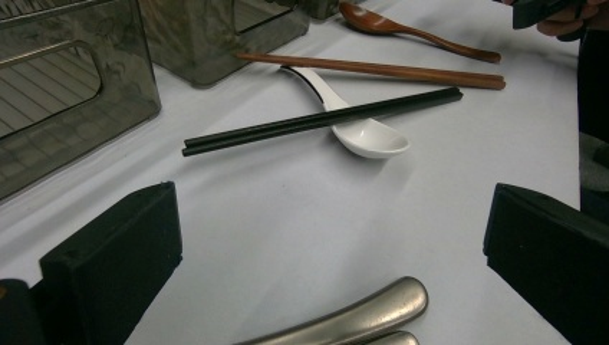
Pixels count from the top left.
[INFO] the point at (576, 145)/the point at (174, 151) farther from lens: The point at (576, 145).
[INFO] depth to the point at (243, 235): 160 mm.
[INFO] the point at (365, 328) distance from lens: 134 mm.
